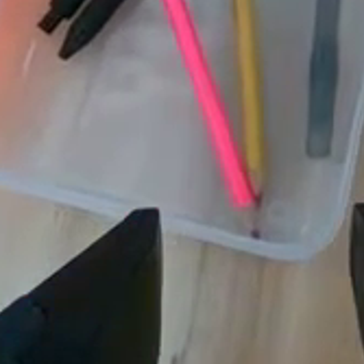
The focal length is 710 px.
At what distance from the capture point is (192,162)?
25.0 cm

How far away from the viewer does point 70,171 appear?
25.6 cm

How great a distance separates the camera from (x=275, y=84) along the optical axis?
25.2 centimetres

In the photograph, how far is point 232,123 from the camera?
0.824 ft

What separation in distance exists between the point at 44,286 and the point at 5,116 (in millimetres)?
187

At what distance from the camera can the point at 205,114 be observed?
0.794 feet

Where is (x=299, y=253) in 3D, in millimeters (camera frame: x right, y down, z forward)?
(35, 21, 213)

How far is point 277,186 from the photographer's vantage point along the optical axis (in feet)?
0.797

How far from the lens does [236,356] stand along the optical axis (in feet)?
0.779

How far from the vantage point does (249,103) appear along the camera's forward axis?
24.8 cm

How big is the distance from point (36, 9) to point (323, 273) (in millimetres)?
141

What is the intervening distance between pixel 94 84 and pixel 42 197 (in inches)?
1.94

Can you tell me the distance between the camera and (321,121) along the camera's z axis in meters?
0.243

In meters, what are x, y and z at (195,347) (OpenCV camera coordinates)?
(0.004, 0.054, 0.240)

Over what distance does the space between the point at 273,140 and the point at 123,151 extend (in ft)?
0.176

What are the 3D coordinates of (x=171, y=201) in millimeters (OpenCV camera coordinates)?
(-4, 6, 248)
